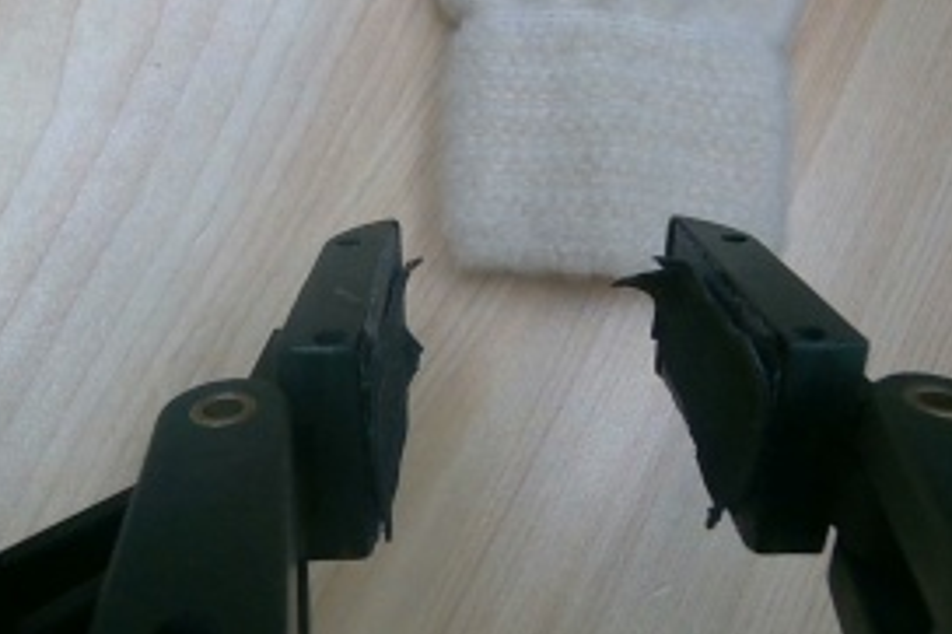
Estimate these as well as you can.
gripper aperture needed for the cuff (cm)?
Roughly 7.4 cm
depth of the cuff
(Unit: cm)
Roughly 15.4 cm
